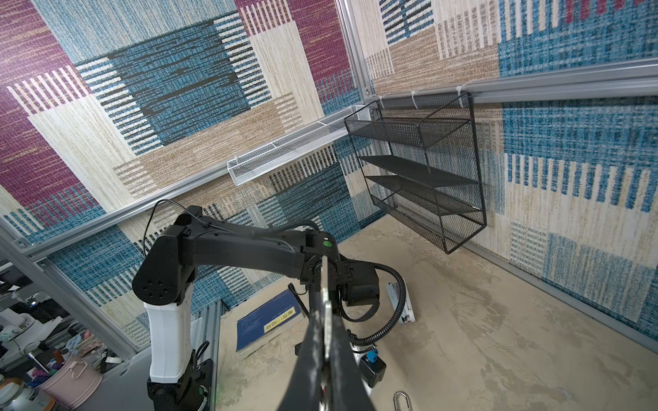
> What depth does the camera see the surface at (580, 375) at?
Approximately 35.0 cm.
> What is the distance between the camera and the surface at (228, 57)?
Approximately 62.7 cm.
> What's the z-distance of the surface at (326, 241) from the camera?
Approximately 40.2 cm.
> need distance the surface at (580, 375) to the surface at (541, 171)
Approximately 30.7 cm.
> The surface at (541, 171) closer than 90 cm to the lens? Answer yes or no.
Yes.
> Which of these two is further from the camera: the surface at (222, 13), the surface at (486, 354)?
The surface at (222, 13).
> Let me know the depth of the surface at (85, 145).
Approximately 57.3 cm.
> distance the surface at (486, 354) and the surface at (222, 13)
Approximately 91.7 cm.
